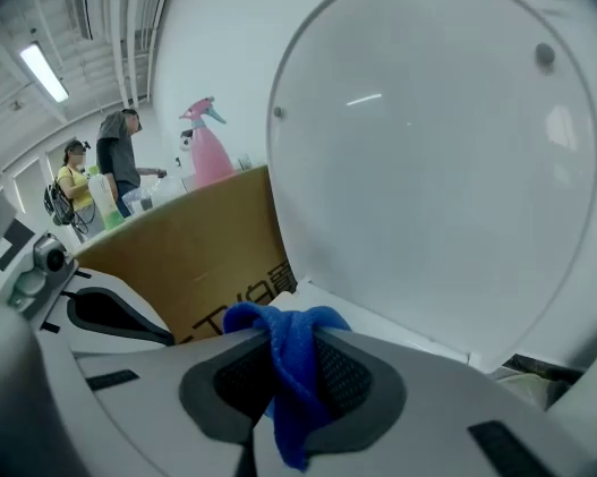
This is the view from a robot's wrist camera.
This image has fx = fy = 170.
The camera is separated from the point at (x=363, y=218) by 18.7 centimeters.
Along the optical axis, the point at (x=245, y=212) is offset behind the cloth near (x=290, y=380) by 21.6 centimeters.
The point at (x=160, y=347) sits 9.6 centimeters from the camera.
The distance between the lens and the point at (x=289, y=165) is 23.6 centimeters.
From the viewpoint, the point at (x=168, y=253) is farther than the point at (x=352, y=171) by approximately 3.9 centimeters.
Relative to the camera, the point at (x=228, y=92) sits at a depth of 64.9 centimeters.
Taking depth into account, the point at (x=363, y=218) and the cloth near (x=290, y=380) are 16.8 centimeters apart.
